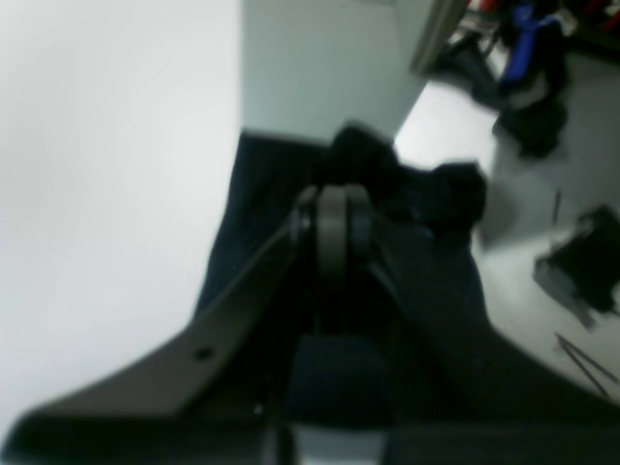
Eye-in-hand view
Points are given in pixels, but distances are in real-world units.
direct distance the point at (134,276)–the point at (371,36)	32.0 centimeters
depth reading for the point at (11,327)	25.9 centimeters
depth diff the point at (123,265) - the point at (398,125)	-5.8 centimeters
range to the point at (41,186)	29.2 centimeters
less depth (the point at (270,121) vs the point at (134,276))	the point at (134,276)
